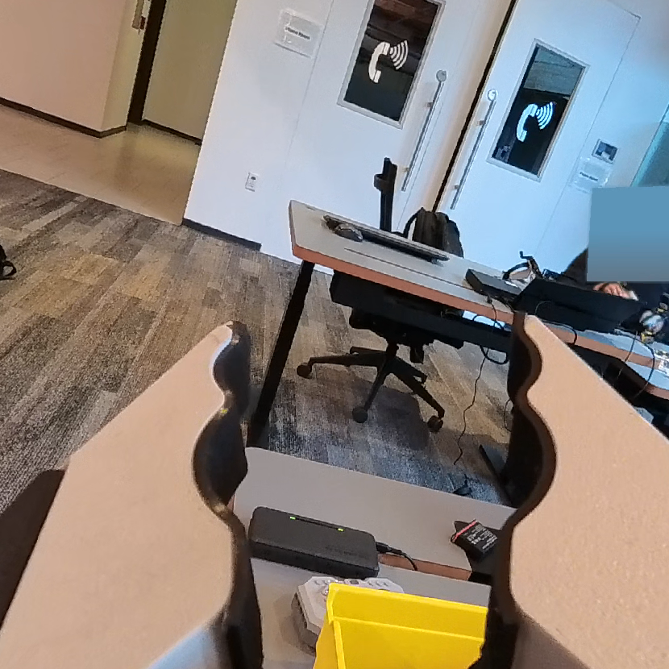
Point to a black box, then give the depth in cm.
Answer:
[313,537], 62.9 cm

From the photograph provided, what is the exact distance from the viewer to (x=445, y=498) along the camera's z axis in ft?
2.72

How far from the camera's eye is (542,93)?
463.1 cm

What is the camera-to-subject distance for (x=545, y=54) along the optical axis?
4535 mm

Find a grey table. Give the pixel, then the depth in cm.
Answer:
(388, 504), 76.9 cm

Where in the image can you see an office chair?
[388,353]

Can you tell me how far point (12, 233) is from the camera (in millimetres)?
3496

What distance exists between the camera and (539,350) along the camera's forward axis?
0.12 meters

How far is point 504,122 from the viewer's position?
183.22 inches

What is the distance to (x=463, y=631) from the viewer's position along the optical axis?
1.551ft
